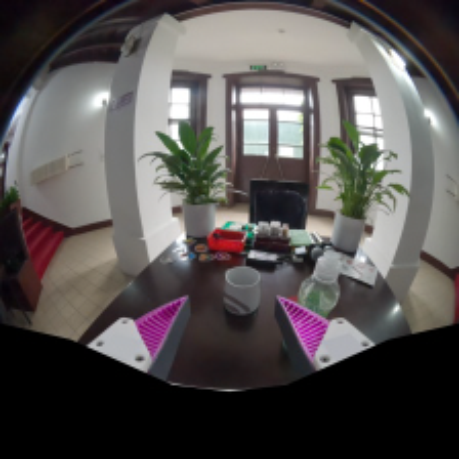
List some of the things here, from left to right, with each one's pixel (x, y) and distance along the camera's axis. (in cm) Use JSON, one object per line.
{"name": "round sticker", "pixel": [164, 259], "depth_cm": 64.3}
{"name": "potted green plant", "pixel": [193, 171], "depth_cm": 65.9}
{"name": "white ceramic mug", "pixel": [242, 283], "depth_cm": 46.4}
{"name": "black chair", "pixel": [257, 185], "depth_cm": 128.5}
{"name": "small white bottle", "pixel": [263, 226], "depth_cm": 75.2}
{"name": "small white bottle", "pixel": [275, 226], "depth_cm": 74.2}
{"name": "black chair", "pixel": [289, 207], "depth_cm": 116.6}
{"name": "clear plastic bottle", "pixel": [320, 291], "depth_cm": 22.3}
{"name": "potted green plant", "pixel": [357, 177], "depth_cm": 59.6}

